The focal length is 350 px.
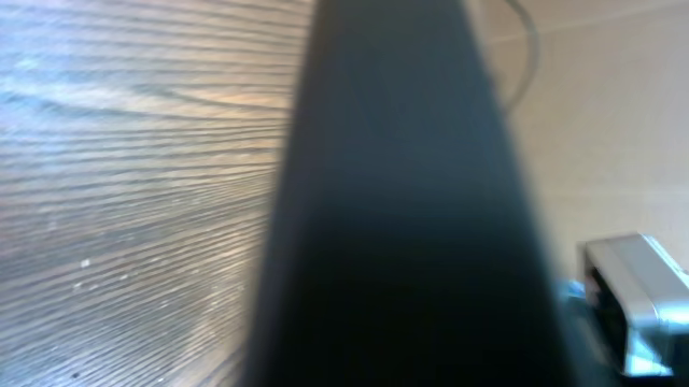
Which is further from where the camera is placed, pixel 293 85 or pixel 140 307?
pixel 293 85

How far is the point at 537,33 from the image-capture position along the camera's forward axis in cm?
78.7

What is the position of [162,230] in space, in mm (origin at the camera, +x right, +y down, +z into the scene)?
(-104, 20, 197)

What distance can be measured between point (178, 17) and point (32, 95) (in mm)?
89

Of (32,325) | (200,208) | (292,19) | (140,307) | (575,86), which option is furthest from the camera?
(575,86)

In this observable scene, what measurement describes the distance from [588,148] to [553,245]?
0.243 m

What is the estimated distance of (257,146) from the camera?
0.255 metres

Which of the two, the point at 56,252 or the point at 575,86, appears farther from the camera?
the point at 575,86

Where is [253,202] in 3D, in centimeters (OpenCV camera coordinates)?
(-6.6, 0.6, 25.3)

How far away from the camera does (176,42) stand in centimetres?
20.3

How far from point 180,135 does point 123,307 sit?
0.099 metres

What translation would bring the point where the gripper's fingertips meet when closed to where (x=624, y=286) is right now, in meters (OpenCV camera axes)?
(0.106, 0.001, 0.034)

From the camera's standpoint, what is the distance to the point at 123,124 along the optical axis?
0.179m

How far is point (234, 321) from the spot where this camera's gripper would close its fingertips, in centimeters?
17.0

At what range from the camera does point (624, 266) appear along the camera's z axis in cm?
13.5

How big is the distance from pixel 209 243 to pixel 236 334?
0.069 metres

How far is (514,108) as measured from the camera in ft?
2.763

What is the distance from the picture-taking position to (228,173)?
0.769 ft

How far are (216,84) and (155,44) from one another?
0.042m

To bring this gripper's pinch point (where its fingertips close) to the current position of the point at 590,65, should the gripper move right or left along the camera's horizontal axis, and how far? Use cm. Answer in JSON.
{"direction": "right", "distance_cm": 52.6}

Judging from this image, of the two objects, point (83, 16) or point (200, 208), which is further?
point (200, 208)

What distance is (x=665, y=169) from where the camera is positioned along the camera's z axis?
70.7cm

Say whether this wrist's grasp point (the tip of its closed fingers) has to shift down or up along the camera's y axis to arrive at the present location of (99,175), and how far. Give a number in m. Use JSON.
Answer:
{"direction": "up", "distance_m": 0.043}

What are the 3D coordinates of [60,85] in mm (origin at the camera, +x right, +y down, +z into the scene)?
(-130, -50, 158)

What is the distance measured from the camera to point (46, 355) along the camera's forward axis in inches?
6.06

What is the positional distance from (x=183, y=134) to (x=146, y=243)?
6.6 centimetres

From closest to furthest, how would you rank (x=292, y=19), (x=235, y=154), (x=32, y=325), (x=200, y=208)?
(x=32, y=325) → (x=200, y=208) → (x=235, y=154) → (x=292, y=19)
